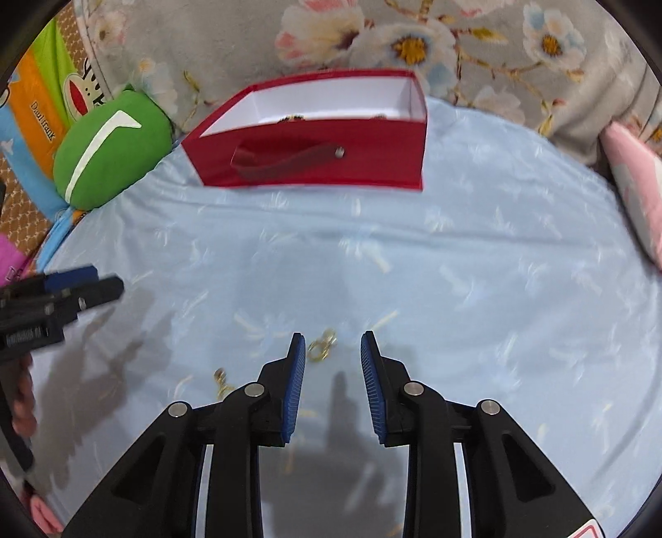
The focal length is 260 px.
<question>At what distance from the camera does the spot at x=174, y=128 appear? Answer in metres. Round it.</question>
<answer>0.51</answer>
<question>Of the two, the spot at x=248, y=129 and the spot at x=338, y=361, which is closest to the camera?</question>
<answer>spot at x=338, y=361</answer>
<question>What's the depth to the spot at x=175, y=176? Answer in metres. Round it.</question>
<answer>0.39</answer>
<question>What is the direct line distance between the spot at x=248, y=129 and the spot at x=338, y=361? Answer in metres. Round it.</question>
<answer>0.27</answer>
<question>Tell me the distance between the camera and the spot at x=221, y=196. Answer in metres. Round it.</question>
<answer>0.31</answer>
